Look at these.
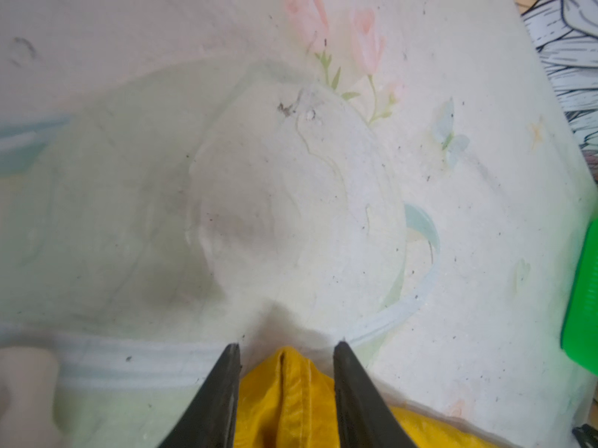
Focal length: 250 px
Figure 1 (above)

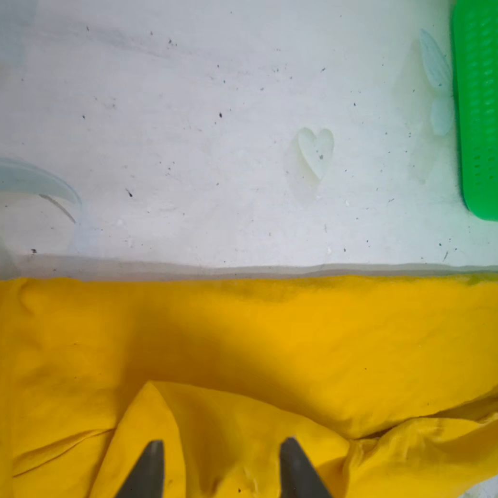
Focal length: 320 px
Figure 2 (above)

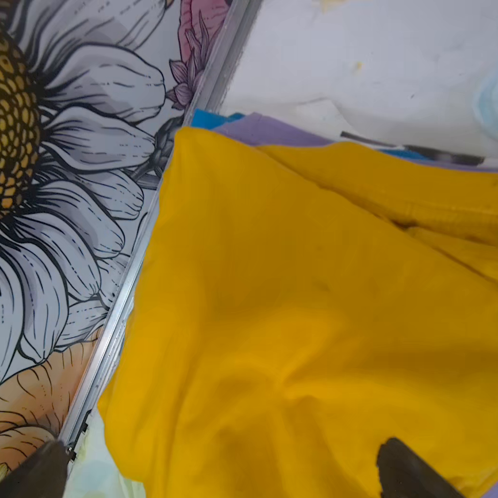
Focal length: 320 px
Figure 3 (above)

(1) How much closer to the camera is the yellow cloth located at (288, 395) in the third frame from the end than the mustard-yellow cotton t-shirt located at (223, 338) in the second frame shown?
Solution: 7.1 cm
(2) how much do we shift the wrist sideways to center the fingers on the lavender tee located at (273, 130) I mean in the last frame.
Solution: 3.5 cm right
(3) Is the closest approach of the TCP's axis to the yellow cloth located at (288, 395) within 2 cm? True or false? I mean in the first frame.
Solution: false
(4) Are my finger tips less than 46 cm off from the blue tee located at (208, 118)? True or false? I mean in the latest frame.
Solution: true
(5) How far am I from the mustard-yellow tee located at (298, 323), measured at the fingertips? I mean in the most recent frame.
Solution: 8.4 cm
